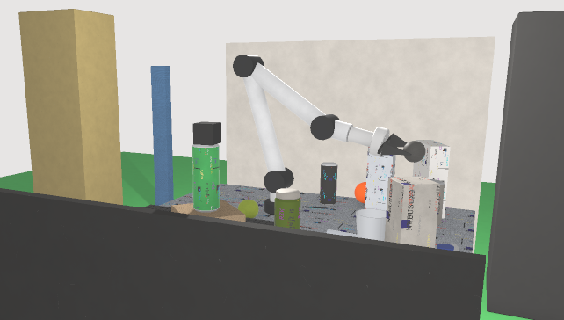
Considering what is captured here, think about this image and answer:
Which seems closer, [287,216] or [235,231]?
[235,231]

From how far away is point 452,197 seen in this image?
5.595 feet

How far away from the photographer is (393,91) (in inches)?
67.92

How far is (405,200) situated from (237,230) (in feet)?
1.405

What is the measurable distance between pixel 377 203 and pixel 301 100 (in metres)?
0.382

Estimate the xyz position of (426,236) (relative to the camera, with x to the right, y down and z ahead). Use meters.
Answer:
(0.287, 0.154, 1.006)

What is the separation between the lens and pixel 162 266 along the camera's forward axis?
73.5 cm

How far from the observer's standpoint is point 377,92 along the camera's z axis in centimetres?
174.5

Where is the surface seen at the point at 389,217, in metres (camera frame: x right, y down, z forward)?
(0.223, 0.120, 1.044)

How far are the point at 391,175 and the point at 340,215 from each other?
18.9 cm

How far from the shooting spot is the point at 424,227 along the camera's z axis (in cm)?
100.2

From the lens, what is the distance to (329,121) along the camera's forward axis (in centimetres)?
136.8

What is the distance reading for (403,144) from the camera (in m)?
1.361

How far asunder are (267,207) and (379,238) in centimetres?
47.6

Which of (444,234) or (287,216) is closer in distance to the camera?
(287,216)

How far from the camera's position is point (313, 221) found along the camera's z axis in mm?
1417
